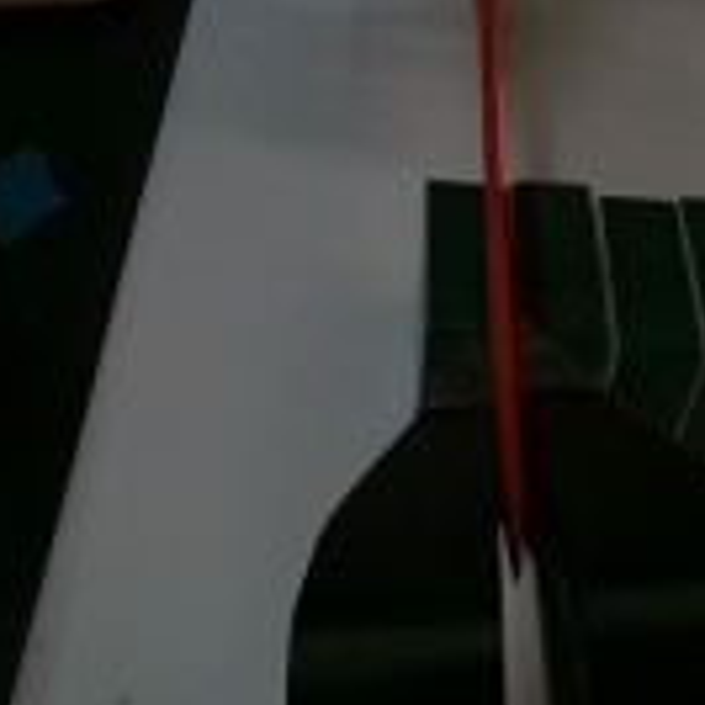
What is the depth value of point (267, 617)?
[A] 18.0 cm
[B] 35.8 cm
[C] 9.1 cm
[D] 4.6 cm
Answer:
A
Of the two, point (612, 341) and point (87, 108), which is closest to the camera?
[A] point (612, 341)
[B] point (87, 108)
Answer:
A
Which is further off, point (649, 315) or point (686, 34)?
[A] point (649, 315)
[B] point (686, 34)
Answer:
B
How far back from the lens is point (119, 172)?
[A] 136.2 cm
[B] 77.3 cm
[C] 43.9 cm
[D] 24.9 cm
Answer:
D
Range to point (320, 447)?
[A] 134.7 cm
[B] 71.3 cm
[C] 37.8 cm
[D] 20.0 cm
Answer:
D
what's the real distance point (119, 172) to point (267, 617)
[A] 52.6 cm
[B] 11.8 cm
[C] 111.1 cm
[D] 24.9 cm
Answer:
B
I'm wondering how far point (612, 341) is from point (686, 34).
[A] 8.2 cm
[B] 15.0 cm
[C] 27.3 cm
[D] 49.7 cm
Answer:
B
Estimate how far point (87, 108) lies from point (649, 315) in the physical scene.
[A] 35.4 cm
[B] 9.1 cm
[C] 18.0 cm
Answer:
C
